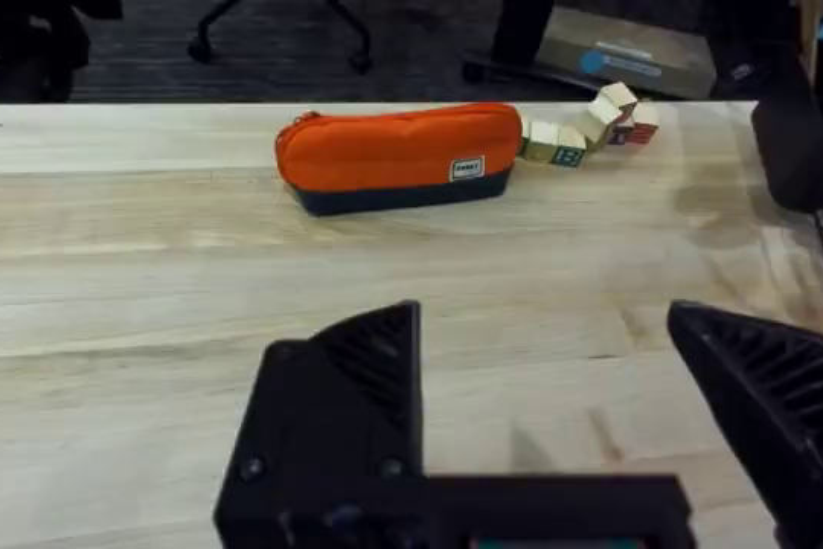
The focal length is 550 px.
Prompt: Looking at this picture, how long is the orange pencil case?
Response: 22.7 cm

